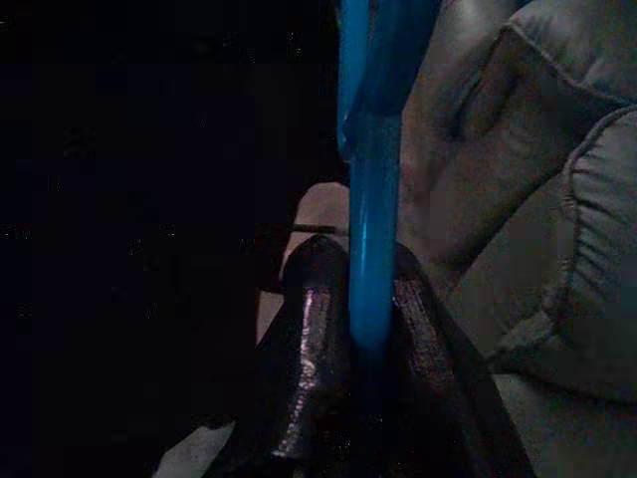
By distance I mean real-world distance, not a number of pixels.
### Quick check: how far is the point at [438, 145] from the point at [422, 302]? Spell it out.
sixty-nine centimetres

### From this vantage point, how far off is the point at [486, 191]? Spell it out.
fifty-three centimetres

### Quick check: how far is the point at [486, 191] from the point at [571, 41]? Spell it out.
twenty centimetres

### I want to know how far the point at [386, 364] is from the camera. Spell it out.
seven centimetres

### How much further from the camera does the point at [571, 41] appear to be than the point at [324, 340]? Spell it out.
thirty centimetres

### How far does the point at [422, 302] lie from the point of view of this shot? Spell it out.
seven centimetres

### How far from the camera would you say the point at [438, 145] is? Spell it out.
seventy-one centimetres

